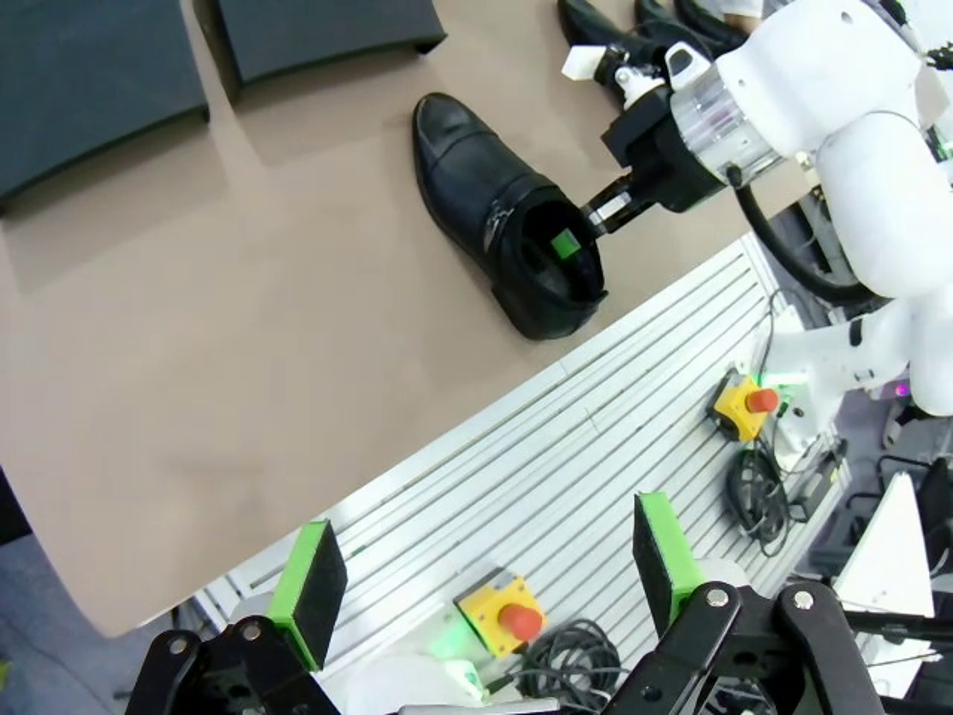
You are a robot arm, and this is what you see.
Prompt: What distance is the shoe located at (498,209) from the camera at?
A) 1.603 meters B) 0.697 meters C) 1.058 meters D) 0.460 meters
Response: D)

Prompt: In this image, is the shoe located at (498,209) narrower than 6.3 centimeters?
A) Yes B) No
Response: B)

